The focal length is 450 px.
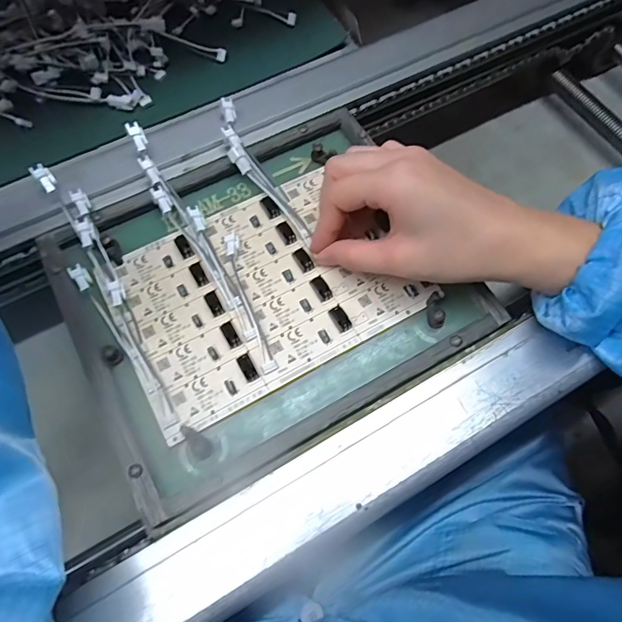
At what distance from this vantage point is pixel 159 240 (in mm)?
307

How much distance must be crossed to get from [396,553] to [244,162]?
0.368 meters

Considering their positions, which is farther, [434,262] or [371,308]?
[371,308]

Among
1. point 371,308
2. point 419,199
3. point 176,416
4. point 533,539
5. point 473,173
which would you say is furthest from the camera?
point 473,173

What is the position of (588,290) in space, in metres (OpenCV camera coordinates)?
(0.143, -0.010, 0.233)

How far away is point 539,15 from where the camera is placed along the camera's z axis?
38.5cm

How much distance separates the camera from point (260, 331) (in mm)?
282

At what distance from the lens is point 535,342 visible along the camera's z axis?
27.7 centimetres

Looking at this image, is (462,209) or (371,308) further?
(371,308)

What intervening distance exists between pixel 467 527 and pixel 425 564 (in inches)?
2.11

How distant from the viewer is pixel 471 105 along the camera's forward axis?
461 millimetres

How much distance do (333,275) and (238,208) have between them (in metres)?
0.085

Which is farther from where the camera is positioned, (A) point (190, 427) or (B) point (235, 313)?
(B) point (235, 313)

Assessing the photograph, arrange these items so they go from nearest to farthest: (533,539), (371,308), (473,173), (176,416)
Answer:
(176,416)
(371,308)
(533,539)
(473,173)

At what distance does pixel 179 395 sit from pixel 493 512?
1.086ft

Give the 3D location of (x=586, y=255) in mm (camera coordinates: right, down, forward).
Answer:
(147, -30, 240)

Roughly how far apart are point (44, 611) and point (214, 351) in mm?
144

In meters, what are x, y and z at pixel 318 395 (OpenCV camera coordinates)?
(0.005, 0.051, 0.272)

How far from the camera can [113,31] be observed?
0.356 m

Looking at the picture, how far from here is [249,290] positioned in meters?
0.295

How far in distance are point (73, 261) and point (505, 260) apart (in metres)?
0.265

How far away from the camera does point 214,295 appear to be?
0.953ft

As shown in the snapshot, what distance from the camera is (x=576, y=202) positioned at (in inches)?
11.49
